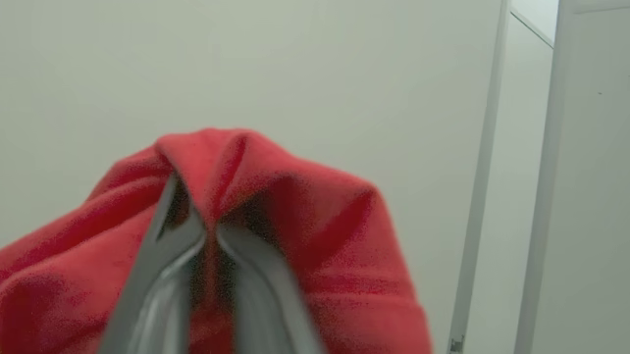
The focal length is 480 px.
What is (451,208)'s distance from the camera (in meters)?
1.07

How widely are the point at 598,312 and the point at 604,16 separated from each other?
0.56 m

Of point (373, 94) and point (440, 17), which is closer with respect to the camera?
point (373, 94)

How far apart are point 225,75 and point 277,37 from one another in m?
0.11

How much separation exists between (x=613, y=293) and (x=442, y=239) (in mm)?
295

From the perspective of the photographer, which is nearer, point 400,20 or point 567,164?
point 400,20

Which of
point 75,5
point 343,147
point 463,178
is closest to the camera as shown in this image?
point 75,5

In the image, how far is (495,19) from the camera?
109.9cm

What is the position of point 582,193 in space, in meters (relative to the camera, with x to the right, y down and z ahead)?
(0.498, 0.029, 1.020)

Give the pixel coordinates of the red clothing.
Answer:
(346, 233)

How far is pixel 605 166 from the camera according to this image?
1000mm

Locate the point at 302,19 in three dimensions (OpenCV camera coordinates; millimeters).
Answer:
(-19, -241, 727)

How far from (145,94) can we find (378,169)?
462 mm

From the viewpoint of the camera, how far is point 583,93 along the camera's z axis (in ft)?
3.42

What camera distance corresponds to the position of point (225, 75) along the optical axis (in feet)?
2.12

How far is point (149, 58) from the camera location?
0.57 meters

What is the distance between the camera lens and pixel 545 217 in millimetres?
1059

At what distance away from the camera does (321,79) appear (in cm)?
77.3
